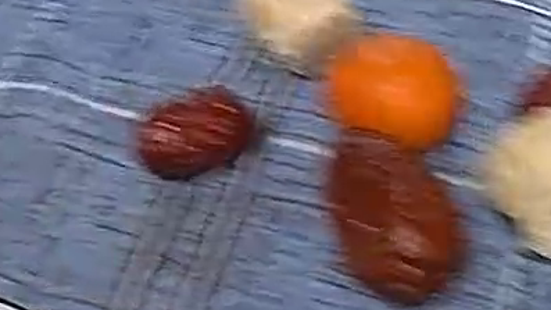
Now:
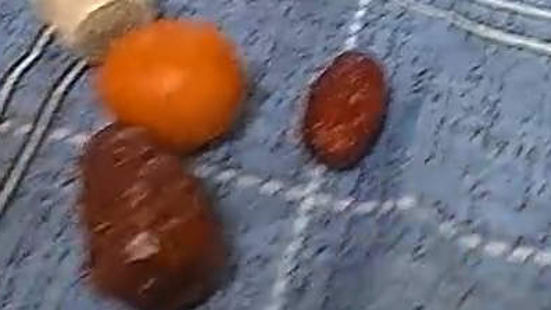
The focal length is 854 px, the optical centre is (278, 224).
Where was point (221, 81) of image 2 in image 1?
[444, 92]
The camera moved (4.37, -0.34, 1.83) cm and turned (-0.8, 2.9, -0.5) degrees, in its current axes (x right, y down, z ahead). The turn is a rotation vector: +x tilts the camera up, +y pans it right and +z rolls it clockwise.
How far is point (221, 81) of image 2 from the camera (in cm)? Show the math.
Match in image 1: (444, 92)
Lens distortion: small
Without the rotation = (444, 92) rotated by (0.8, -2.9, 0.5) degrees = (401, 82)
Parallax in x = 401 - 221 = 180 px
Pixels from centre = 401 - 278 = 123 px
Depth = (focal length * move right - pixels from centre * move ahead) / parallax = (854 * 4.37 - 123 * 1.83) / 180 = (3731.98 - 225.09) / 180 = 3506.89 / 180 = 19.5 cm
